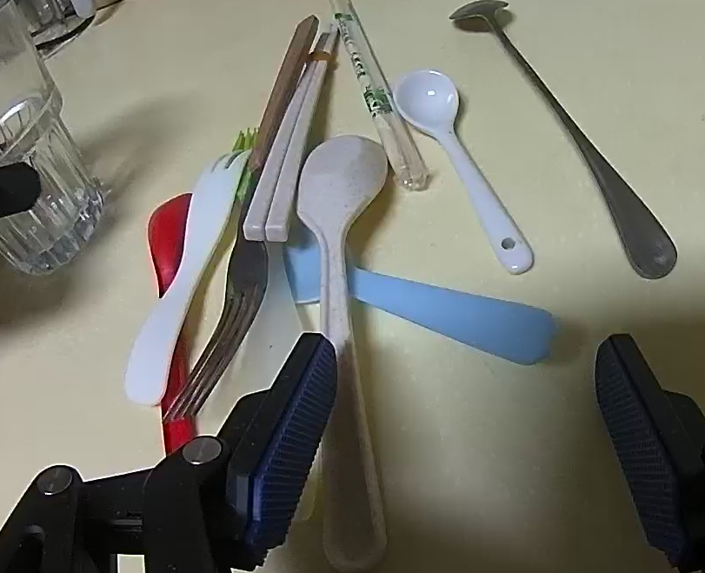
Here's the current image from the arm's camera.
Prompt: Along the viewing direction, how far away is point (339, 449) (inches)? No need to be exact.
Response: 5 in

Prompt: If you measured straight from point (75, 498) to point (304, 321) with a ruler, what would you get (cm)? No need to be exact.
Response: 9 cm

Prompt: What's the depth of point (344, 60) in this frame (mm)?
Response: 254 mm

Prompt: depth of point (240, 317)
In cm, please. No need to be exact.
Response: 17 cm

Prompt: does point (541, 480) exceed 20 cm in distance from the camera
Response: nope

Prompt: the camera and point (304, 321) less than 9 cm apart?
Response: nope

